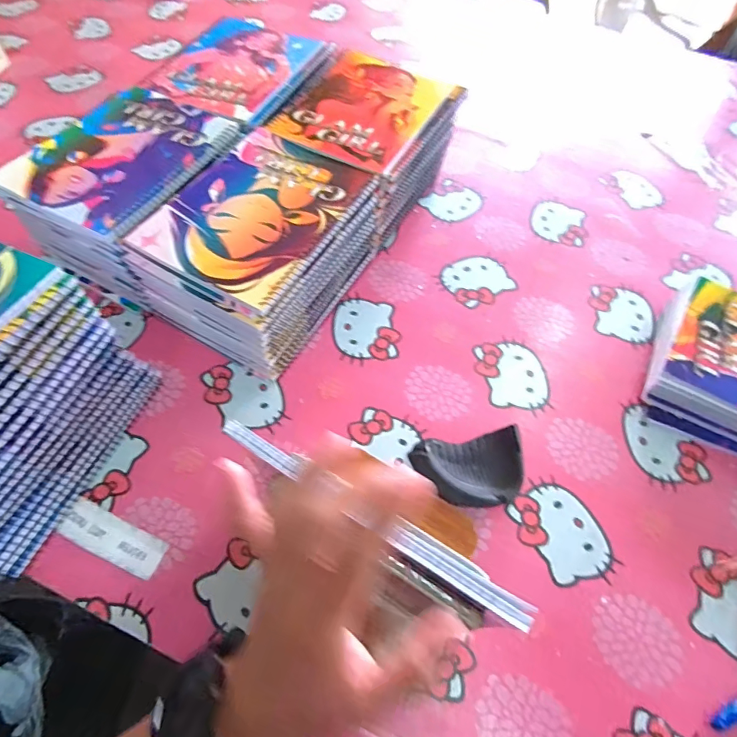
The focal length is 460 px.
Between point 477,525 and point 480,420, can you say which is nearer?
point 477,525

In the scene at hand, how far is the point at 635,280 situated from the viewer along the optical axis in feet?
1.87

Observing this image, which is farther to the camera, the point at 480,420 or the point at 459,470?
the point at 480,420

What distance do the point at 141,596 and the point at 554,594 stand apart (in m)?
0.34

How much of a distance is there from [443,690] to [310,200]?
16.86 inches

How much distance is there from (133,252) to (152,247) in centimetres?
1.9

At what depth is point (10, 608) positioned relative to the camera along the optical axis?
31.55 inches

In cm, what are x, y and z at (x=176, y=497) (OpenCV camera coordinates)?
(-17.0, 11.4, 40.2)

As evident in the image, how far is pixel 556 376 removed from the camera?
492 mm

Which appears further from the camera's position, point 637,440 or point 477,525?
point 637,440

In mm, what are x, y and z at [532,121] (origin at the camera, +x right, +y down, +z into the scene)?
(267, -405, 757)

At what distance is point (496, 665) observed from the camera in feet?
1.16

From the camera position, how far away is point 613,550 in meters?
0.40

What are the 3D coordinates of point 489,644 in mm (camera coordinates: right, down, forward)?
(94, 215, 360)

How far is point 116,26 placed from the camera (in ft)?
2.70

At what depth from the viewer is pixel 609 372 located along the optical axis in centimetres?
49.9

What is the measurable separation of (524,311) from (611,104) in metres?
0.53

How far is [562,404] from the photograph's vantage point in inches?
18.69

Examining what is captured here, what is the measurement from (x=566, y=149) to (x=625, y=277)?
0.26 metres

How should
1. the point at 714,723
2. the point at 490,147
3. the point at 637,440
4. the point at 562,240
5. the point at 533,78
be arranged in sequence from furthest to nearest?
the point at 533,78 > the point at 490,147 > the point at 562,240 > the point at 637,440 > the point at 714,723

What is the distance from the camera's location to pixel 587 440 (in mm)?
455

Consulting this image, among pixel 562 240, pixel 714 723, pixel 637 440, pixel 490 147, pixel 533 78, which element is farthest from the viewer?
pixel 533 78

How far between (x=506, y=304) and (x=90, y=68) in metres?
0.78
